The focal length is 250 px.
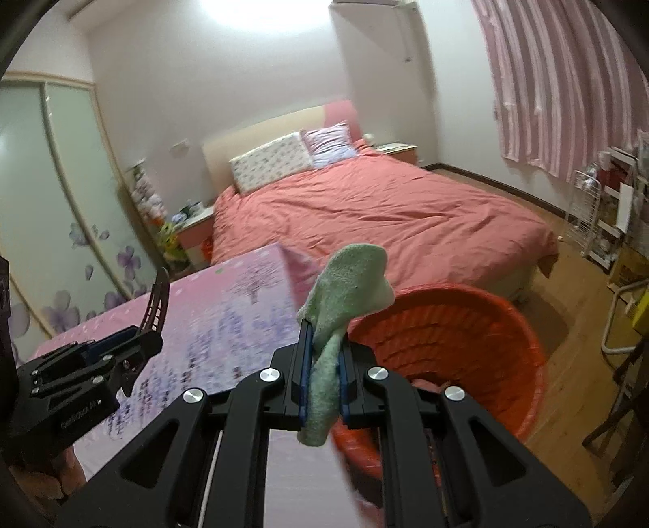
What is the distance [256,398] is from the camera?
6.6 centimetres

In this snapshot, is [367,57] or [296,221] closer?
[296,221]

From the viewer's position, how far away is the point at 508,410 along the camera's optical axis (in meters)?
0.206

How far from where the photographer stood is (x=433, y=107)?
7.854 ft

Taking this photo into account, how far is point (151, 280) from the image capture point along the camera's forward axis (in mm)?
1937

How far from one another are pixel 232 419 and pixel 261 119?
2.443 metres

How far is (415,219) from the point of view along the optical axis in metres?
1.024

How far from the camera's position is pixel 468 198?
1049 millimetres

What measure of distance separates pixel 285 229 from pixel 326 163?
110.5 cm

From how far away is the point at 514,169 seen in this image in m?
1.789

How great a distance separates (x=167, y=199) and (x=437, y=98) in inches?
123.76

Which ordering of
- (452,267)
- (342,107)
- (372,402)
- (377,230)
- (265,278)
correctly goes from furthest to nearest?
(342,107) → (377,230) → (452,267) → (265,278) → (372,402)

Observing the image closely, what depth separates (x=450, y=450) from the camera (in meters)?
0.050

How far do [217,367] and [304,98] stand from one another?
7.940ft

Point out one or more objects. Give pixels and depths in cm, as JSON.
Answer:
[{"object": "worktop", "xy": [227, 325], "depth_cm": 36.5}, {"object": "bed", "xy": [385, 215], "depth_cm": 109.2}, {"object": "orange basket", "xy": [487, 325], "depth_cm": 30.2}, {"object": "pale green fuzzy sock", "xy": [345, 293], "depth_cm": 10.9}]

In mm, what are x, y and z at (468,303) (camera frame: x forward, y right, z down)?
(319, 209, 57)

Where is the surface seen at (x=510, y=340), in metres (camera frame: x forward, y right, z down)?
(0.255, 0.248, 0.102)

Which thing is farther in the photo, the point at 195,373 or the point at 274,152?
the point at 274,152
